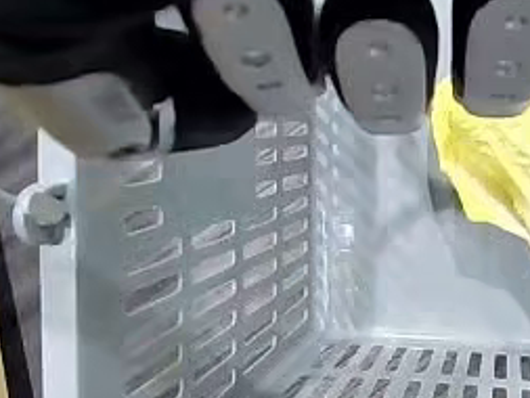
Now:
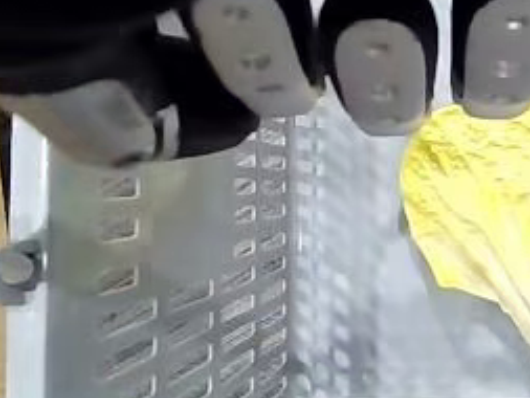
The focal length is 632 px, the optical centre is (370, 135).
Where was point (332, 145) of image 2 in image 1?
hidden
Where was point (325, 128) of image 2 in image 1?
hidden
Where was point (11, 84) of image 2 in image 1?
on the gripper
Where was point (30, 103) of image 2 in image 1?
on the gripper
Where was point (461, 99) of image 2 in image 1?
on the gripper
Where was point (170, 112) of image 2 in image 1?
on the gripper
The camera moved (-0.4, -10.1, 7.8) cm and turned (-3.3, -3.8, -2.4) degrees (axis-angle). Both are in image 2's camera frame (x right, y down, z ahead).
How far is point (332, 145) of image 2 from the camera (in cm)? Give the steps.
Match in image 1: hidden, so can't triangulate
Estimated depth ≈ 34.6 cm
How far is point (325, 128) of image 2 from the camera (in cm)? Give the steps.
Match in image 1: hidden, so can't triangulate
Estimated depth ≈ 34.8 cm
